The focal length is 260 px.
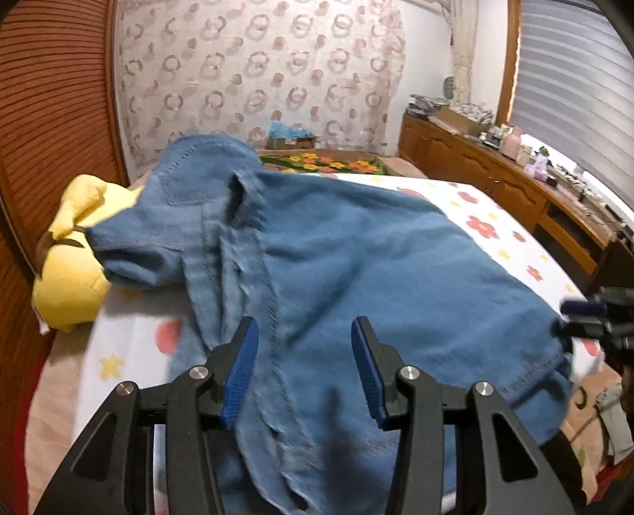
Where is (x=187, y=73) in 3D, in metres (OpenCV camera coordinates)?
(-0.963, -1.410, 1.410)

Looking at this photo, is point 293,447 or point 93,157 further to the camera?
point 93,157

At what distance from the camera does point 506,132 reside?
136.6 cm

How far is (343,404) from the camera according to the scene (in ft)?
0.396

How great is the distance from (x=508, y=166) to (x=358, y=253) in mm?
1597

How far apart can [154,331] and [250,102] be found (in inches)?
80.53

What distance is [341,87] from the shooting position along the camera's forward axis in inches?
70.92

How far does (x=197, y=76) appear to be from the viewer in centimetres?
145.8

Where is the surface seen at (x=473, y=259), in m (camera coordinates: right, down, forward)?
(0.153, 0.002, 0.220)

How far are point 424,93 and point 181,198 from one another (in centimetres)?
253.2

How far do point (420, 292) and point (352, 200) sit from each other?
0.104 m

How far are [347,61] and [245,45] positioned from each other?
2.723 feet

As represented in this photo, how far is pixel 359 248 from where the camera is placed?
0.673ft

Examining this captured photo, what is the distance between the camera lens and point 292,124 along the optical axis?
1.932 m

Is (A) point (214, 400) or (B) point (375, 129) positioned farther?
(B) point (375, 129)

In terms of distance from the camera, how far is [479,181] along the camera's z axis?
1.428 meters

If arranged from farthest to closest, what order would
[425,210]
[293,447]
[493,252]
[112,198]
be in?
[112,198] > [493,252] > [425,210] > [293,447]

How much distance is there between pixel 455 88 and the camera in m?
1.657

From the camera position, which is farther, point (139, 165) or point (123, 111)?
point (139, 165)

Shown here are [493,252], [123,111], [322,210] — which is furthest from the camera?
[123,111]

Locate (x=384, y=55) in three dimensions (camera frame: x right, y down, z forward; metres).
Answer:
(0.598, -1.713, 1.645)

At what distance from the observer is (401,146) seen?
2.182 m

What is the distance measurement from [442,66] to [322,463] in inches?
111.50
